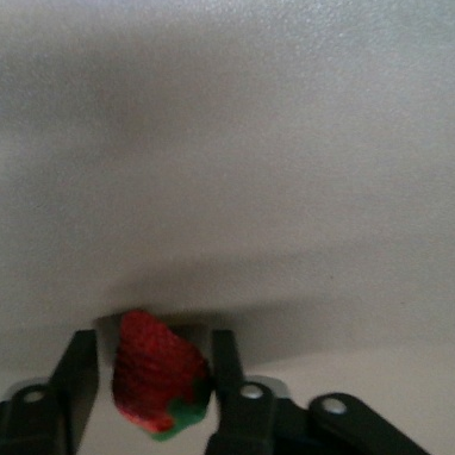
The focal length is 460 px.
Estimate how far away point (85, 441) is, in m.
0.176
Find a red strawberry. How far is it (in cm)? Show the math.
Location: (151, 382)
Edge pixels: (115, 349), (204, 413)
Apparent size = √((204 - 115)² + (413 - 349)²) = 110 px
Physical size ≈ 3.3 cm
Distance from the camera = focal length × physical size / apparent size = 460 × 3.3 / 110 = 13.8 cm
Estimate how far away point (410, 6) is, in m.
0.122
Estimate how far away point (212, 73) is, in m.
0.128
